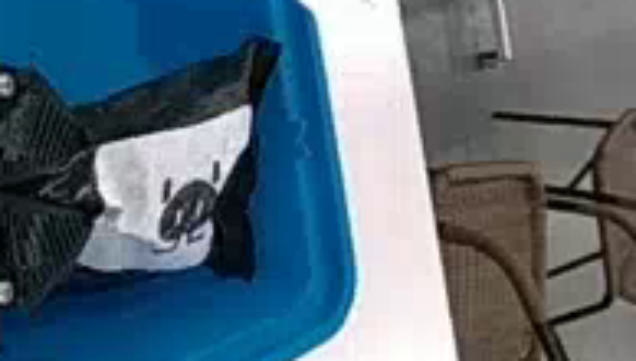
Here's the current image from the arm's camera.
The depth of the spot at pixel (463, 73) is two hundred ten centimetres.
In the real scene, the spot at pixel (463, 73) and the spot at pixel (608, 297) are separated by seventy-six centimetres, point to point.
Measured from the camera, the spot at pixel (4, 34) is twenty-five centimetres away.
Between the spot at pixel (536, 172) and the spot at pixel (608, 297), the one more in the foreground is the spot at pixel (536, 172).
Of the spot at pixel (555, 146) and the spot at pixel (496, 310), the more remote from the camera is the spot at pixel (555, 146).
